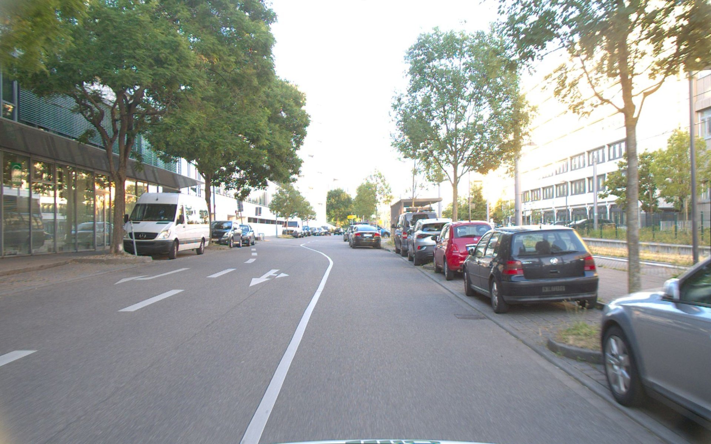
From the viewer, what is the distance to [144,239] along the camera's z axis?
22.4 meters

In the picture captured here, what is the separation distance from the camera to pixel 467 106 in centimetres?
1867

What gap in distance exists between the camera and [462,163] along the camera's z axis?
21.0 meters

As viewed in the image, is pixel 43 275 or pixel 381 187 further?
pixel 381 187

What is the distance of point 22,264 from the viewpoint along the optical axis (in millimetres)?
18228

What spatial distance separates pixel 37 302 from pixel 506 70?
897 centimetres

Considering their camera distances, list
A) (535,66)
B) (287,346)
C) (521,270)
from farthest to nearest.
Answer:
(521,270), (535,66), (287,346)

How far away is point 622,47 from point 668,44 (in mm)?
461

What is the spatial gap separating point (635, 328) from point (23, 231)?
28155 millimetres

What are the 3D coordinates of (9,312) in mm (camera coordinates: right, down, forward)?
(-5641, 1444, 9595)

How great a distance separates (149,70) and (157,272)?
5377 millimetres

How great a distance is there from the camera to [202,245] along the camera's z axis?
89.9 feet

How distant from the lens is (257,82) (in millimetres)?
21554

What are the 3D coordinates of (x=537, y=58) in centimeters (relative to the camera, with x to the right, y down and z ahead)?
(224, -194, 762)

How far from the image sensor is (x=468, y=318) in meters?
9.72

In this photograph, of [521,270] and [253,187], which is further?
[253,187]

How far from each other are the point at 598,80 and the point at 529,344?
12.0ft

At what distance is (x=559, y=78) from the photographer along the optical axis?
8642 mm

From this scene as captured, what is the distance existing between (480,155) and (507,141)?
7.84ft

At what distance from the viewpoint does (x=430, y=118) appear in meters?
18.5

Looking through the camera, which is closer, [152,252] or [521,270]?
[521,270]

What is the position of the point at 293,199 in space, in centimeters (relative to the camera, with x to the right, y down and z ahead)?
(-828, -213, 7291)

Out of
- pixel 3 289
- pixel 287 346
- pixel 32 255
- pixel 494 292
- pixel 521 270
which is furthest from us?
pixel 32 255
